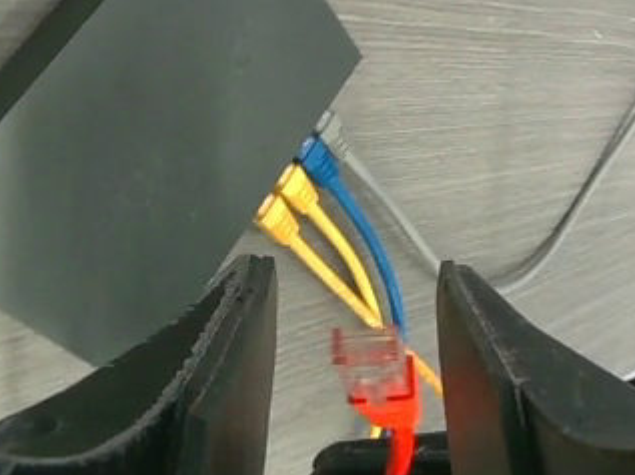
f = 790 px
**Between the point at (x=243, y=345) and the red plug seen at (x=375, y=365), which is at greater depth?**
The red plug seen at (x=375, y=365) is farther.

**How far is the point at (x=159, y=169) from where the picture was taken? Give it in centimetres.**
Estimated at 26.5 cm.

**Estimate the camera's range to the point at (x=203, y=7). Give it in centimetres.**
26.1 cm.

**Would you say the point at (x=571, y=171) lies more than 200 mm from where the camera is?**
yes

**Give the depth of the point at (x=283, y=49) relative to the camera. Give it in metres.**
0.290 m.

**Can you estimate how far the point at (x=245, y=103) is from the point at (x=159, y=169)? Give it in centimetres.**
The distance is about 4.2 cm.

